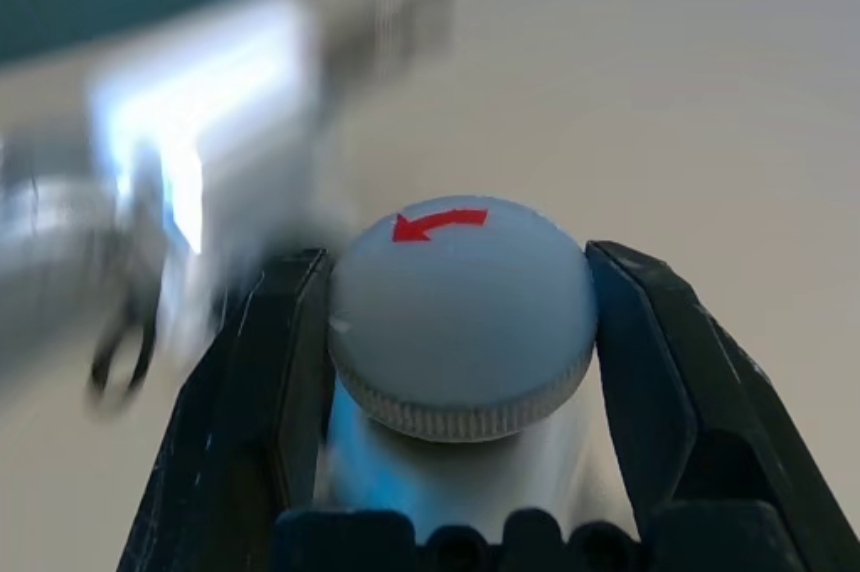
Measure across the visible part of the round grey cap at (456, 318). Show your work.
Physical span ≈ 4.6 cm
Opposite edges: (330, 318), (594, 318)
Apparent span = 594 - 330 = 264 px
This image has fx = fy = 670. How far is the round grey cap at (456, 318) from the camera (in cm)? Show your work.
Depth = focal length * physical span / apparent span = 670 * 4.6 / 264 = 11.7 cm
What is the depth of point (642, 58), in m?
0.560
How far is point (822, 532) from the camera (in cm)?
6.8
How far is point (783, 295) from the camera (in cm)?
36.1
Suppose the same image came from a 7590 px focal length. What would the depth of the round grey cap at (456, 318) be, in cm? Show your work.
Depth = focal length * physical span / apparent span = 7590 * 4.6 / 264 = 132.2 cm
